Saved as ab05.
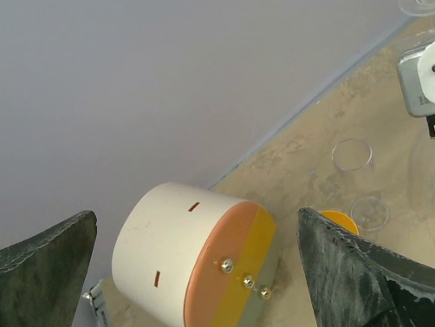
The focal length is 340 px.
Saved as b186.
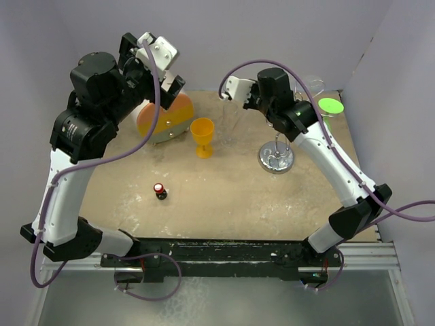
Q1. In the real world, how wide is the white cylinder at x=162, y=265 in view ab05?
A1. 27.3 centimeters, roughly.

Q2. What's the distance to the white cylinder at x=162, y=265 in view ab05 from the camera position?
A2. That's 46.9 centimeters.

